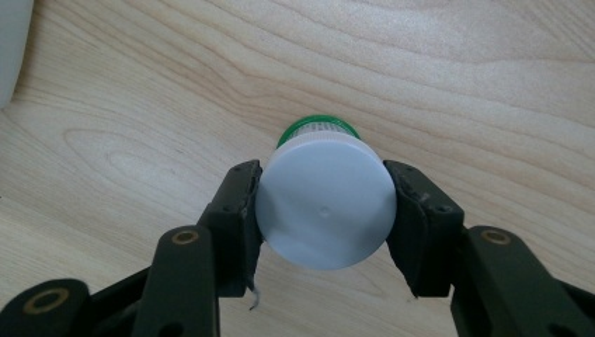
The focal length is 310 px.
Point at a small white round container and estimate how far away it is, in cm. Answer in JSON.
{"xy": [323, 201], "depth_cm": 7.4}
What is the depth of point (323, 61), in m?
0.124
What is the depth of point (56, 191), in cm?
14.8
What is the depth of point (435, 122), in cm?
13.0
